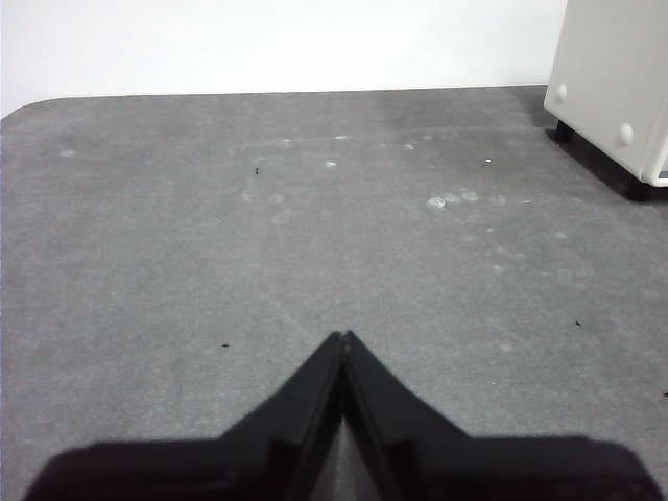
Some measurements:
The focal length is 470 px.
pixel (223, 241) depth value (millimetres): 376
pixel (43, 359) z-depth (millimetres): 274
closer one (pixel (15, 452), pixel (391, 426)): pixel (391, 426)
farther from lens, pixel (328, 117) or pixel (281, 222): pixel (328, 117)
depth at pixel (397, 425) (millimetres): 82
